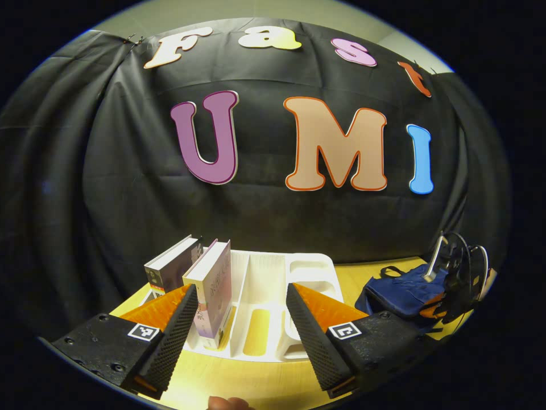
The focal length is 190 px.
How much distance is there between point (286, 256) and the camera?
14.73 inches

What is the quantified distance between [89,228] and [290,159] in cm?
74.6

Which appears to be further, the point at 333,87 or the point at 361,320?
the point at 333,87

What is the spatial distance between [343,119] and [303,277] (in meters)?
0.470

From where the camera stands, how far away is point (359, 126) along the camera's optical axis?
1.472 ft

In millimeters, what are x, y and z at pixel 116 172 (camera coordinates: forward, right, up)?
(462, -547, 137)

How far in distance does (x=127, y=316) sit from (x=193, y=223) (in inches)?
22.61

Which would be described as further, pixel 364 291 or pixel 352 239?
pixel 352 239

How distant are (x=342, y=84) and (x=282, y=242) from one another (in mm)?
633

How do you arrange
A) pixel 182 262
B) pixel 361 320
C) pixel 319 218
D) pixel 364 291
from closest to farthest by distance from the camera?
pixel 361 320 → pixel 182 262 → pixel 364 291 → pixel 319 218

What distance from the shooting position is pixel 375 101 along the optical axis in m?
0.432

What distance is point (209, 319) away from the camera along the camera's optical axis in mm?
216

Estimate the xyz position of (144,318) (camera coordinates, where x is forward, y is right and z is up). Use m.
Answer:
(0.066, -0.071, -0.077)

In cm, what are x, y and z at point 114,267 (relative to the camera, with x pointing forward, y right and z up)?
(47.0, -60.5, -28.4)

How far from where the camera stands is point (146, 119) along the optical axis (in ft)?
1.511

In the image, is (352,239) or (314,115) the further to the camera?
(352,239)

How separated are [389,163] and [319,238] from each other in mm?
366

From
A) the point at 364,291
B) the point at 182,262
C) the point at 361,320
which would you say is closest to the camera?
the point at 361,320

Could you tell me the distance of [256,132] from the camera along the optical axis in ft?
1.549

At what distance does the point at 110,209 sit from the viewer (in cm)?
46.1

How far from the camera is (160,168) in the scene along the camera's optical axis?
1.750ft

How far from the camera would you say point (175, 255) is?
0.238 m

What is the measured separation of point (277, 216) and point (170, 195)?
0.381 metres
